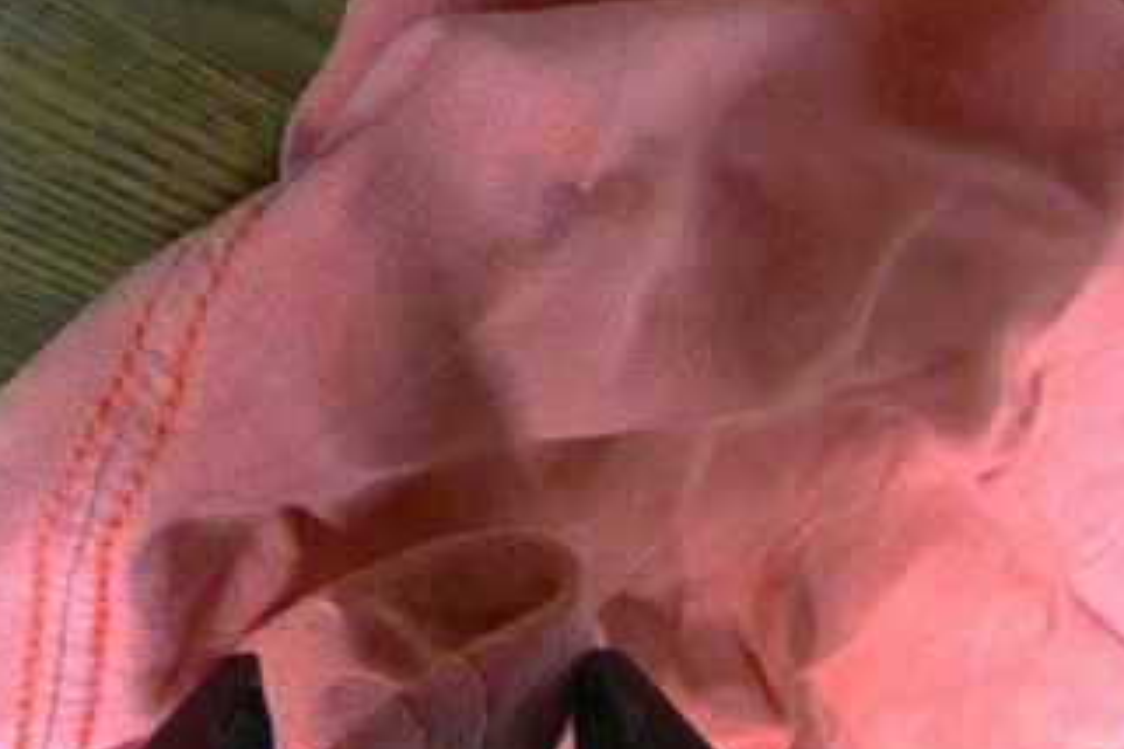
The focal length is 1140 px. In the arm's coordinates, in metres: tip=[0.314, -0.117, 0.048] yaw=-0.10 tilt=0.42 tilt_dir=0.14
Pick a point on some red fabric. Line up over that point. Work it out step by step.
Red fabric: pixel (863, 320)
Spot straight below the gripper: (423, 711)
Error right in the image ≈ 0.088 m
Error up in the image ≈ 0.007 m
Image right, in the arm's axes = (cos(yaw), sin(yaw)) = (cos(-0.10), sin(-0.10)) = (0.995, -0.100)
Image up, in the arm's axes = (-sin(yaw), cos(yaw)) = (0.100, 0.995)
Move = error right × image right + error up × image up = 0.088 × (0.995, -0.100) + 0.007 × (0.100, 0.995) = (0.088, -0.002) m
Goal = tip + move = (0.314, -0.117) + (0.088, -0.002) = (0.402, -0.119) m
Length of the move = √(0.088² + (-0.002)²) = 0.088 m
Lined up already (within 0.02 m)? 0.088 ≥ 0.02, so no
